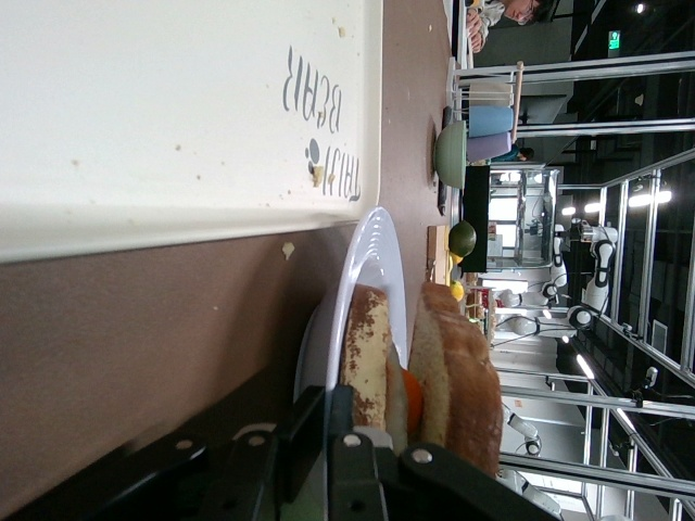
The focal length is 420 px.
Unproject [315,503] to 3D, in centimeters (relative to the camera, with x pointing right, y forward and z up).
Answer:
(-1.2, 13.8, -7.9)

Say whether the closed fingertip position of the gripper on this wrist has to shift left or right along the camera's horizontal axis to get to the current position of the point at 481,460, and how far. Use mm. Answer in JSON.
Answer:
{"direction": "right", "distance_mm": 57}

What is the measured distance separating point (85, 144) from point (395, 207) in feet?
1.273

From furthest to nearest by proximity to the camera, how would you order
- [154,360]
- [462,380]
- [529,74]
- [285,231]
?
[529,74], [285,231], [462,380], [154,360]

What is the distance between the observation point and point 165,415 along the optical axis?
125 millimetres

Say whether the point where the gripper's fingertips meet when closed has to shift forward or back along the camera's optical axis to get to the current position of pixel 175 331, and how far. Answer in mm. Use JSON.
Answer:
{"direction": "back", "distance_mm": 36}

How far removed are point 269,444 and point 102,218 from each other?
72 mm

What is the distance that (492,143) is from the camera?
1.076m

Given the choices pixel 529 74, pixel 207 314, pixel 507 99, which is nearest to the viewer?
pixel 207 314

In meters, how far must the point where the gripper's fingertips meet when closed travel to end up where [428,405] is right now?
0.044

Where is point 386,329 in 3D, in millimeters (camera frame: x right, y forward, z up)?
(16, 189, -29)

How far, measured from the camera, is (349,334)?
7.01 inches

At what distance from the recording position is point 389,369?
182 mm

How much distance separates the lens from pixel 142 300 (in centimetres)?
11.5

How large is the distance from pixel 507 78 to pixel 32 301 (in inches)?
45.71

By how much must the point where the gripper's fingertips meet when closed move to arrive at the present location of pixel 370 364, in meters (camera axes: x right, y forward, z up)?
(0.019, 0.010, 0.021)

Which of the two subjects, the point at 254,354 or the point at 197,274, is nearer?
the point at 197,274

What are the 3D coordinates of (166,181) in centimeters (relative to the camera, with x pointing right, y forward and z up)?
(-5.3, 12.0, 2.4)

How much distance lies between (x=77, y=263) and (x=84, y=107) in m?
0.035

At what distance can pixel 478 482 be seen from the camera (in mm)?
100

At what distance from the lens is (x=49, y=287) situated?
8.9 centimetres

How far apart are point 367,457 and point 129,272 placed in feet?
0.260

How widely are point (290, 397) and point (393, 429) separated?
6.6 centimetres

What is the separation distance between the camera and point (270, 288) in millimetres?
187

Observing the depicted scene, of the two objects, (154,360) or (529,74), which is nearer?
(154,360)

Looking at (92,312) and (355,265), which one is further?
(355,265)

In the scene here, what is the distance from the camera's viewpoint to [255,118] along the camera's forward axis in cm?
16.6
